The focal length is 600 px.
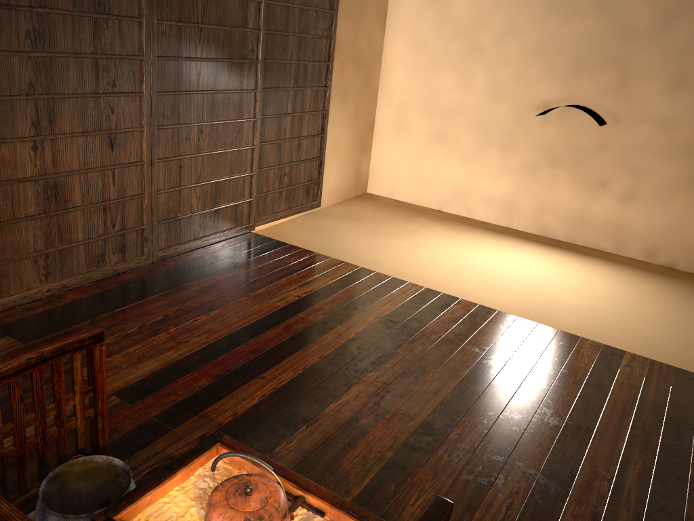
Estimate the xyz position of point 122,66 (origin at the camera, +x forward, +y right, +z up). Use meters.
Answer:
(3.16, -1.18, 0.93)

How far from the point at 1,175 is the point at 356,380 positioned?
73.7 inches

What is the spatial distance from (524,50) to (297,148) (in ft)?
6.57

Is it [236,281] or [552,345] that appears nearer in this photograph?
[552,345]

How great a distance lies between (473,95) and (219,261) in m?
2.72

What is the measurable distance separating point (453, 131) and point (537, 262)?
1.50 metres

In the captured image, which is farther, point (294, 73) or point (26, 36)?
point (294, 73)

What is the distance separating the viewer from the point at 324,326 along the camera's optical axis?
3.10m

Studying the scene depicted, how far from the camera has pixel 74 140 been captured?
303cm

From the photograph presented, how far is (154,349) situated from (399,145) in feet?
11.6

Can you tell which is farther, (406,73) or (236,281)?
(406,73)

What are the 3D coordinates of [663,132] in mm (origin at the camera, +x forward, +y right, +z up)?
(4475, 2360, 822)

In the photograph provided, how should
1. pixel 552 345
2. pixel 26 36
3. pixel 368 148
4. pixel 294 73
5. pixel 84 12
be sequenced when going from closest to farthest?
pixel 26 36, pixel 84 12, pixel 552 345, pixel 294 73, pixel 368 148

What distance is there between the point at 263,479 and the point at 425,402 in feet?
3.91

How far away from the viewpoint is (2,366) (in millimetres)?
1606

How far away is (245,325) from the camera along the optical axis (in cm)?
302

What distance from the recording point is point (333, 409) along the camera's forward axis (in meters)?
2.42

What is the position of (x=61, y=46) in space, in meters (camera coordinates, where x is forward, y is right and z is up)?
(2.85, -1.35, 0.93)

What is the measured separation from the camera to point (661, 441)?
8.00ft

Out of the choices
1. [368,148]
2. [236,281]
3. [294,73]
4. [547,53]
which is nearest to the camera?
[236,281]

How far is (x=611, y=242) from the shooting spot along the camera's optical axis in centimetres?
485

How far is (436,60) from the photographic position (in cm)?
527

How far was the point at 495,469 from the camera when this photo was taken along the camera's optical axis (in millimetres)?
2177
